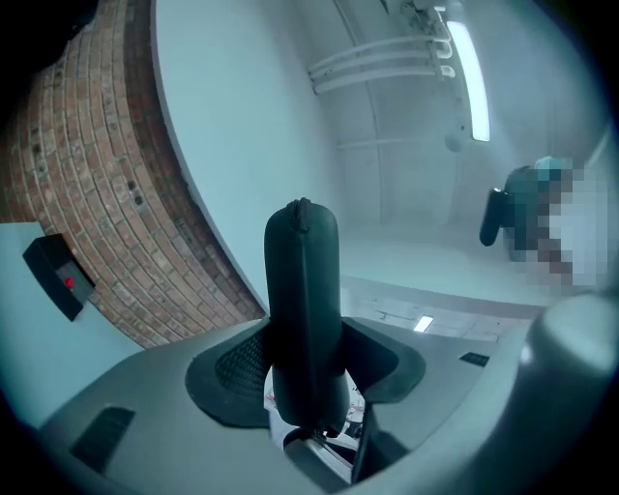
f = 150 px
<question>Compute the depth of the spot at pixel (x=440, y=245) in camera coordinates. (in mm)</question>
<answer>1384 millimetres.</answer>
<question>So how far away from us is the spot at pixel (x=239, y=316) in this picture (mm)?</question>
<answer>907 millimetres.</answer>
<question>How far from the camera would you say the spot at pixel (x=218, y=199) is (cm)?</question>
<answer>63.3 centimetres.</answer>
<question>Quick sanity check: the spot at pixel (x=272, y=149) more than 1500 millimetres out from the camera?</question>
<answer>No.</answer>
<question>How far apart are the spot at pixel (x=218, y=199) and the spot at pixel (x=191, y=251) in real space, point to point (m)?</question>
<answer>0.298 metres.</answer>
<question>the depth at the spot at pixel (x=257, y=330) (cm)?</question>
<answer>8.5 centimetres.</answer>
